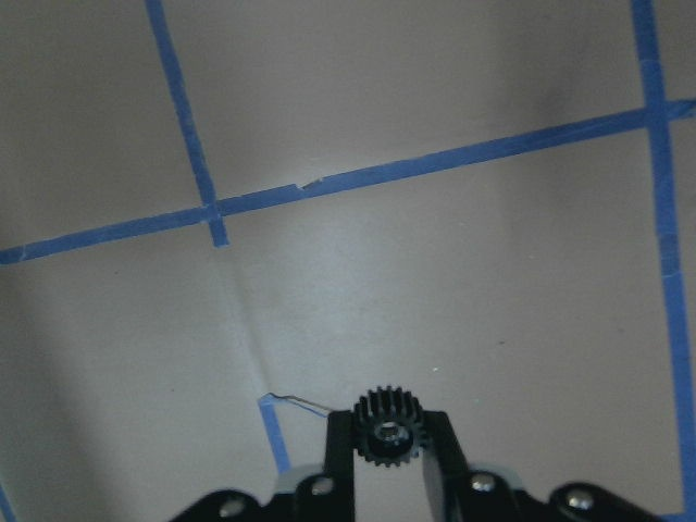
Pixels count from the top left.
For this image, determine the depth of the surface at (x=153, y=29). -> 11.1in.
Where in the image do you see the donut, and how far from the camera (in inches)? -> I don't see any donut in this image.
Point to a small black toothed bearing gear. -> (x=388, y=427)
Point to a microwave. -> I don't see the microwave anywhere in the frame.
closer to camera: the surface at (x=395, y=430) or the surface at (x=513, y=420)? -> The surface at (x=395, y=430).
